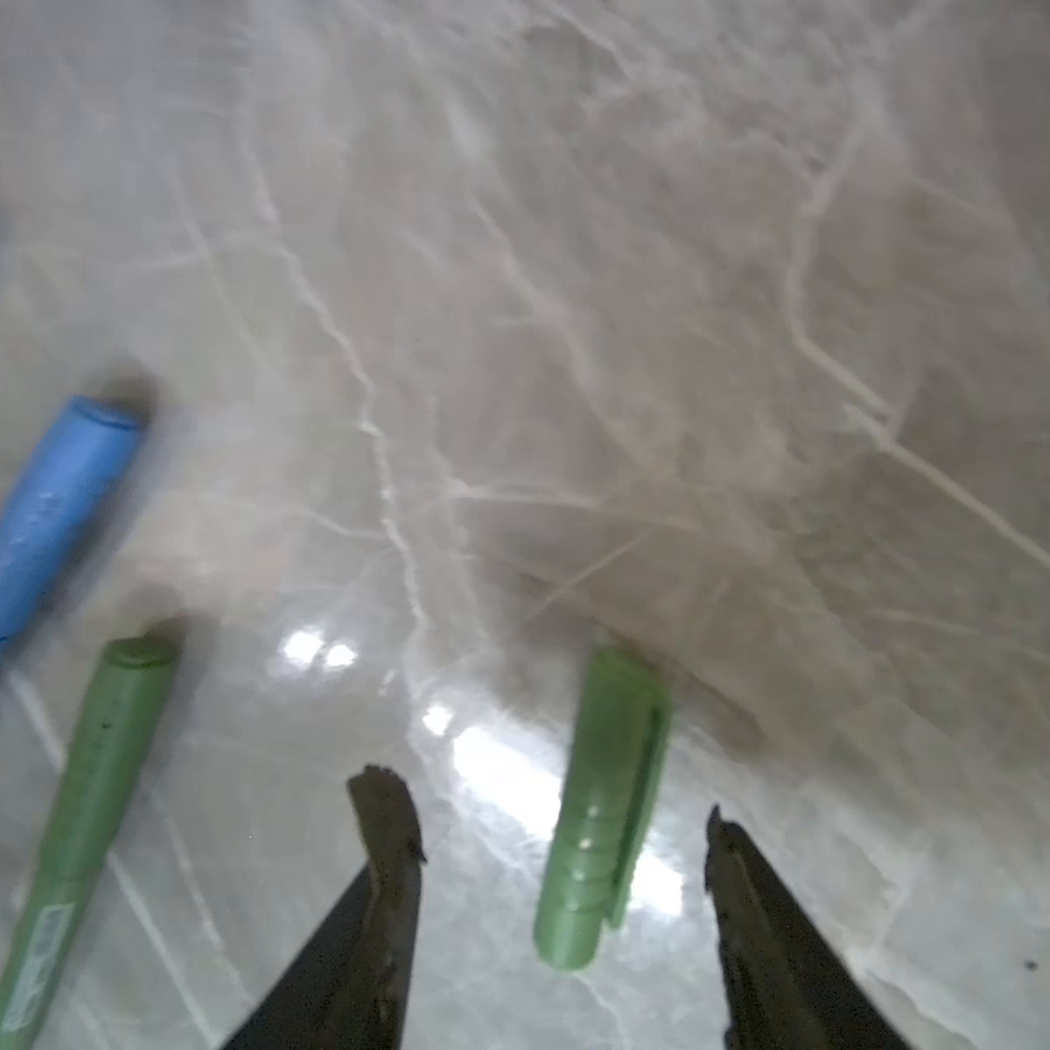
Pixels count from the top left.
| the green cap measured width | 18 mm |
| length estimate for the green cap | 64 mm |
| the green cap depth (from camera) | 106 mm |
